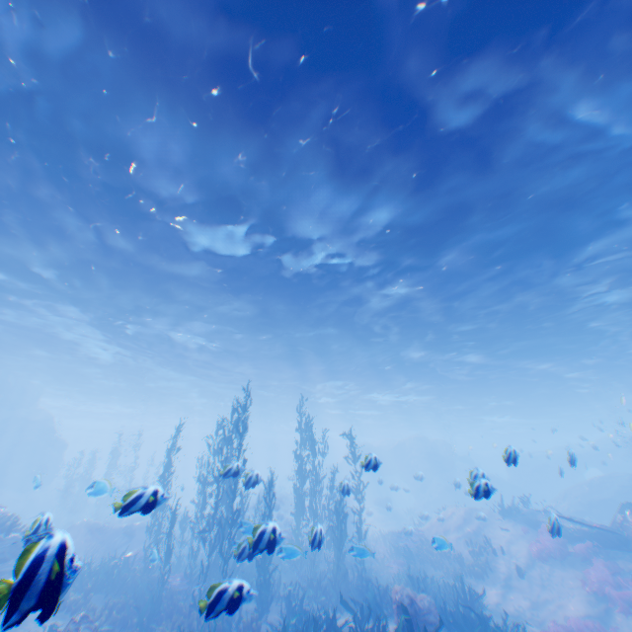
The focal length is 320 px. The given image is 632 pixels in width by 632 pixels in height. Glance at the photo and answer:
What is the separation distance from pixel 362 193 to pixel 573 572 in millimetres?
18717

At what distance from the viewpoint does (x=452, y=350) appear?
69.9ft

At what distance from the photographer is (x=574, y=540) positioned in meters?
15.6

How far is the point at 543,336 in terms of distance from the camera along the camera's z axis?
61.8 ft

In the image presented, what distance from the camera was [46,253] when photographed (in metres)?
12.7

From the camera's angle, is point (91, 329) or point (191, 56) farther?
point (91, 329)

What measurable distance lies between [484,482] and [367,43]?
8896mm

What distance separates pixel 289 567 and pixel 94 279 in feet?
55.5

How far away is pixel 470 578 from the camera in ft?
50.6

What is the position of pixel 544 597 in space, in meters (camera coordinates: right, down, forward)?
(9.63, 11.87, 13.30)

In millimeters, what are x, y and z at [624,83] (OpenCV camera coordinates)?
(6615, -4985, 6773)

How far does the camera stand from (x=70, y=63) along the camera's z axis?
6707 millimetres

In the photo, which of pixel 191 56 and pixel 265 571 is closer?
pixel 191 56

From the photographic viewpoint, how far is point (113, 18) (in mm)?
6008

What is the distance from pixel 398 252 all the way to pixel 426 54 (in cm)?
644

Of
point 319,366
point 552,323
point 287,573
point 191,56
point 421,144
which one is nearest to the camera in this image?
point 191,56

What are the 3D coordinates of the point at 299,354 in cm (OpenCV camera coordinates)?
(-117, 274, 2278)

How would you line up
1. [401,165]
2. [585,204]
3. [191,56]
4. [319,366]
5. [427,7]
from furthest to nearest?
[319,366] → [585,204] → [401,165] → [191,56] → [427,7]

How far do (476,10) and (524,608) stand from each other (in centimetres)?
1982

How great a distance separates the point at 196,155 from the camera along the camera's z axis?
28.2 feet

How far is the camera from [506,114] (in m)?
7.41

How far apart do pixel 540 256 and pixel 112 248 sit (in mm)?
16559
